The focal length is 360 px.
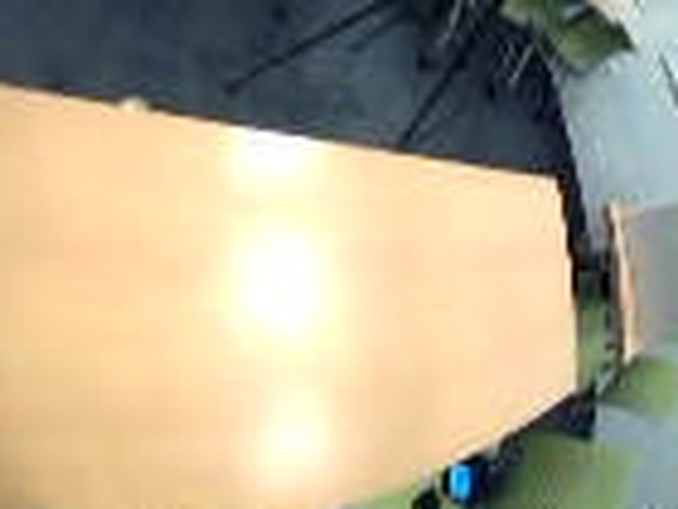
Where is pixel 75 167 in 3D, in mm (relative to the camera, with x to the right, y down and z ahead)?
(-240, -71, 273)

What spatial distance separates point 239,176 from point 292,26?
107.4cm

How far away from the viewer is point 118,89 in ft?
2.685

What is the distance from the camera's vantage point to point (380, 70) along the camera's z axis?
1.349m

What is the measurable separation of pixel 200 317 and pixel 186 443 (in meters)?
0.126

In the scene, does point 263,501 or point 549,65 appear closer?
point 263,501

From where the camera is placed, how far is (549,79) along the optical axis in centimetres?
215.9

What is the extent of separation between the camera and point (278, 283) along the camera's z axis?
37.9cm

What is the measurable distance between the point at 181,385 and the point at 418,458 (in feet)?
1.073

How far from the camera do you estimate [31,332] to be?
24.9 centimetres

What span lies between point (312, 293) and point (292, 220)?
81 millimetres

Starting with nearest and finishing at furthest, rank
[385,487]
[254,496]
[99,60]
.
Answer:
[254,496]
[385,487]
[99,60]

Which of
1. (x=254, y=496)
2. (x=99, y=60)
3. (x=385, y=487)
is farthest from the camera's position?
(x=99, y=60)

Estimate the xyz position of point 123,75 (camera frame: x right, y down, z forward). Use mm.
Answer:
(-601, -491, 825)

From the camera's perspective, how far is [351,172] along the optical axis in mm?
437

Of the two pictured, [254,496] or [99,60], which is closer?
[254,496]

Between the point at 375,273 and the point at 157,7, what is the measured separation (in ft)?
3.535

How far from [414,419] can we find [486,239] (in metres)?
0.284

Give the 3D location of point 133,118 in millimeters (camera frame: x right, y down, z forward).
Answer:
(-200, -128, 302)

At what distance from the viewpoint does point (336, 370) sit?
41.0cm

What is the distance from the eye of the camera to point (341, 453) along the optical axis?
1.339 ft

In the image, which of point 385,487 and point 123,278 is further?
point 385,487

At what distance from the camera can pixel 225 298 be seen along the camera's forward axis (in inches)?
13.72
